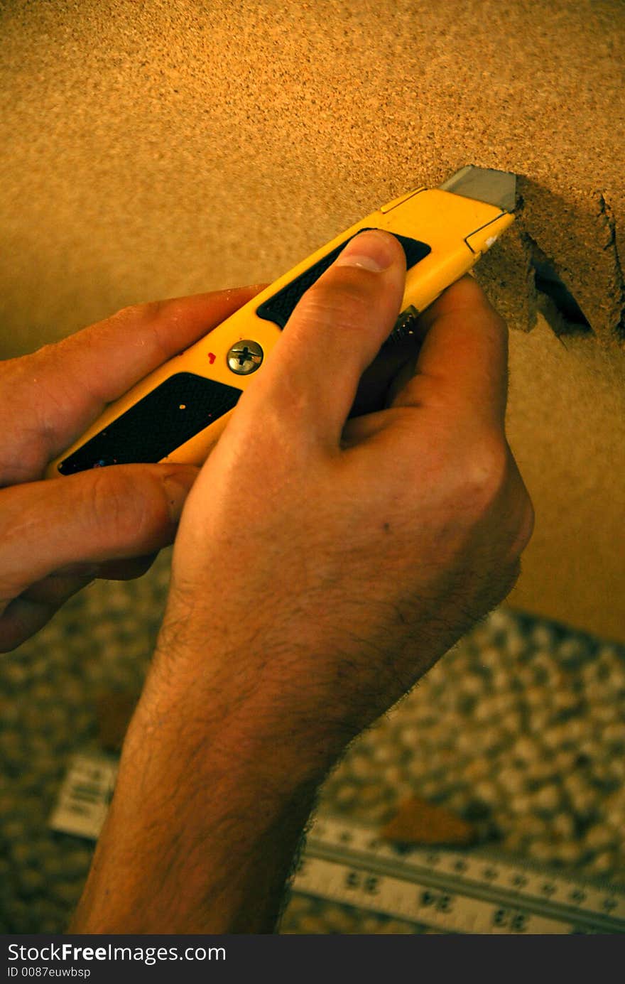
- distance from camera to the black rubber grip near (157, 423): 14.8 inches
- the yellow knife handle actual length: 5.7 inches
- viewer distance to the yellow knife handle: 14.7 inches
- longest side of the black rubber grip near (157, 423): 2.1 inches
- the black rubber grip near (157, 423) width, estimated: 0.7 inches
